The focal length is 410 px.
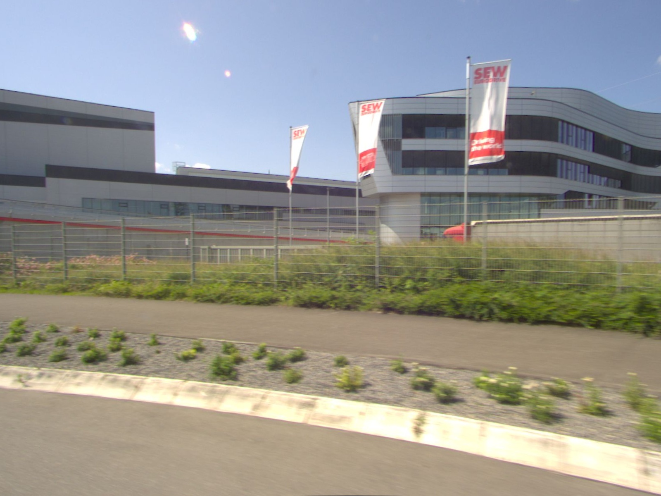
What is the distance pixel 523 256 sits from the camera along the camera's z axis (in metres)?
8.26

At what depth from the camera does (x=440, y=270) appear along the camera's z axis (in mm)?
8360

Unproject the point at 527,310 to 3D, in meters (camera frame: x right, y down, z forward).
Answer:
(3.28, 1.00, 6.57)

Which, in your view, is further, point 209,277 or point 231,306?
point 209,277

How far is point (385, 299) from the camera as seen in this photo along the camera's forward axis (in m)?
7.95

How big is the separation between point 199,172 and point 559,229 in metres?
71.5

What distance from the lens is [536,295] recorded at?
22.6 ft

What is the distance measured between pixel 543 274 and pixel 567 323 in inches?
61.5

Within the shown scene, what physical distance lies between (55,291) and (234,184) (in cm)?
6436

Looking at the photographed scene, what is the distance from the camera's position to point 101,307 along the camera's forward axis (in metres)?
9.39

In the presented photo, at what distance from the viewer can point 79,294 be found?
38.7 feet

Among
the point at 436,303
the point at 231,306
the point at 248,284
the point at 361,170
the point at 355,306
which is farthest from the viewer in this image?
the point at 361,170

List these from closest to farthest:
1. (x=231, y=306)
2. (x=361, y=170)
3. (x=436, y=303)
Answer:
(x=436, y=303), (x=231, y=306), (x=361, y=170)

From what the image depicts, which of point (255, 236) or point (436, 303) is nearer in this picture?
point (436, 303)

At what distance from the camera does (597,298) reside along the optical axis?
643 cm

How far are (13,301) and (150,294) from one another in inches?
134

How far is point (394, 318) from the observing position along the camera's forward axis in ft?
24.0

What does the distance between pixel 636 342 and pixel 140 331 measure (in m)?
7.57

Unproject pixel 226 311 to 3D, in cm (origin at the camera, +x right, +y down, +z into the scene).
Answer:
(-213, 126, 841)

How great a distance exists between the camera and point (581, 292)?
22.4ft

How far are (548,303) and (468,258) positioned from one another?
1.65m

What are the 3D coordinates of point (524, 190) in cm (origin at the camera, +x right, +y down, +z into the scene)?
(2289, -653, 4679)

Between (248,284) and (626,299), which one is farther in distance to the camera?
(248,284)
